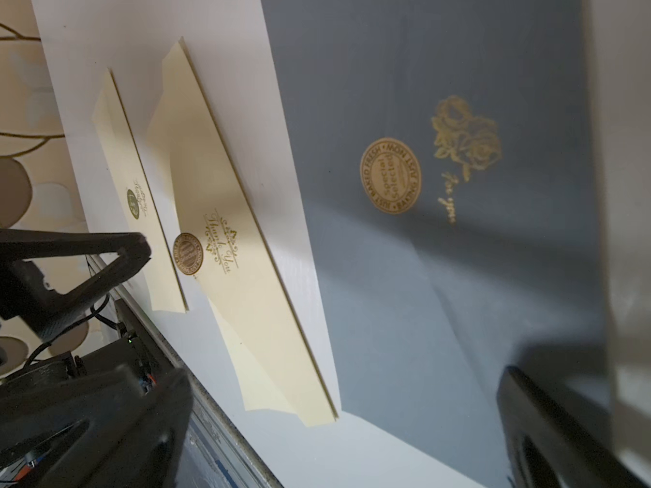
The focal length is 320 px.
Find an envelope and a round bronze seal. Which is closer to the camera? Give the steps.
Envelope: pixel (279, 377), depth ~ 20.9 cm
Round bronze seal: pixel (189, 253), depth ~ 26.2 cm
Depths: 20.9 < 26.2
Answer: envelope
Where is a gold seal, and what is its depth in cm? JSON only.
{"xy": [389, 168], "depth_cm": 11.7}
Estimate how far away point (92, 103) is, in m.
0.36
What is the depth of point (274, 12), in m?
0.14
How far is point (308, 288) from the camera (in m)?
0.17
